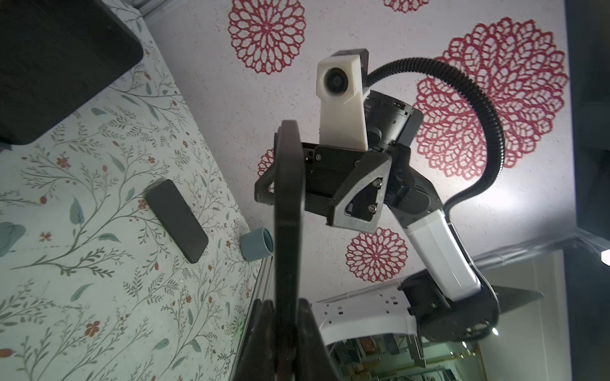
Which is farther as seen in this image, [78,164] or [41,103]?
[78,164]

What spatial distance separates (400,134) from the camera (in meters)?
0.255

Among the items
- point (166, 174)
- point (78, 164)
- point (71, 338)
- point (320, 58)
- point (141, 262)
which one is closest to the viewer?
point (71, 338)

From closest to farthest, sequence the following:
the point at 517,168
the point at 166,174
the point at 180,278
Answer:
the point at 180,278, the point at 166,174, the point at 517,168

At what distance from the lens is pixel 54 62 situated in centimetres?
15.4

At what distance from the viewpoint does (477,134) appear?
1.979 feet

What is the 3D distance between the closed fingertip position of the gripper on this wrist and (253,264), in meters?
0.560

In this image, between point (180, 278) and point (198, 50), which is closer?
point (180, 278)

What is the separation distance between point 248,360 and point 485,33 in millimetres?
809

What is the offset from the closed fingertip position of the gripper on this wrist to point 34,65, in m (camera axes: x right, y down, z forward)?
(-0.179, -0.133, 0.057)

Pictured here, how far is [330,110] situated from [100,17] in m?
0.180

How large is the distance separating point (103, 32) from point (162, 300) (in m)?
0.313

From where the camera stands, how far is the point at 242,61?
59.8 centimetres

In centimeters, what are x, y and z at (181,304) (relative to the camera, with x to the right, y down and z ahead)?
(-17.0, 17.5, 34.5)

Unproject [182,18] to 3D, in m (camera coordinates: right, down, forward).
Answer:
(-0.281, -0.431, 0.575)

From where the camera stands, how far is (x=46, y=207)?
0.228m

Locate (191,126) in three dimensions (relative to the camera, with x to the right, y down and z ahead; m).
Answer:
(-0.252, -0.155, 0.566)

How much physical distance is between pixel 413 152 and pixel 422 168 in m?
0.058

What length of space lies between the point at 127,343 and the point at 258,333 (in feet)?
0.945

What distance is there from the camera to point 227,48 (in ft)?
1.938

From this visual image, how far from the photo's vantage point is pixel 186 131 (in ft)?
1.759

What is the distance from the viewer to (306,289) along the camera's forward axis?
2.671 feet

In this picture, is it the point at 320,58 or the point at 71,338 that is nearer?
the point at 71,338

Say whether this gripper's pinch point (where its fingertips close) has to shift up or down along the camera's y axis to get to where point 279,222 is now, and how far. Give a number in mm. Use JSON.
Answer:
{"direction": "up", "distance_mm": 42}

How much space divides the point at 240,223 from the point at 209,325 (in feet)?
0.918

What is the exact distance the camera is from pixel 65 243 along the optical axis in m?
0.232

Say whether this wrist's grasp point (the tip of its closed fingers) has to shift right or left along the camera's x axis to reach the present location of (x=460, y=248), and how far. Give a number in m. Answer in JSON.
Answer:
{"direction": "right", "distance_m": 0.265}
